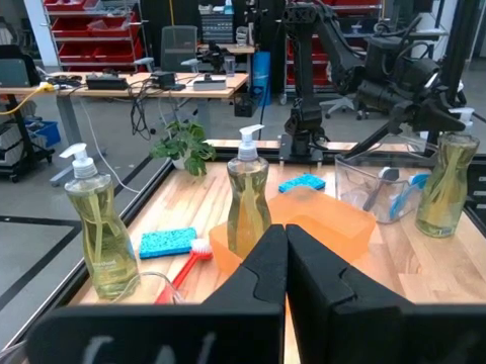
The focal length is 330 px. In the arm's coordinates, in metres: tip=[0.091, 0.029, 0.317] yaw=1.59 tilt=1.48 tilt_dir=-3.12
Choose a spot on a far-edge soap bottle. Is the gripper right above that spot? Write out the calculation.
Far-edge soap bottle: pixel (248, 218)
Spot straight below the gripper: below the picture
Error right in the picture ≈ -0.027 m
Error up in the picture ≈ 0.336 m
Picture right, in the arm's axes = (cos(yaw), sin(yaw)) = (cos(1.59), sin(1.59)) = (-0.019, 1.000)
Picture up, in the arm's axes = (-sin(yaw), cos(yaw)) = (-1.000, -0.019)
Move = error right × picture right + error up × picture up = -0.027 × (-0.019, 1.000) + 0.336 × (-1.000, -0.019) = (-0.335, -0.033) m
Target = tip + move = (0.091, 0.029) + (-0.335, -0.033) = (-0.244, -0.004) m
Distance to move = √((-0.335)² + (-0.033)²) = 0.337 m
Lined up (within 0.02 m)? 0.337 ≥ 0.02, so no
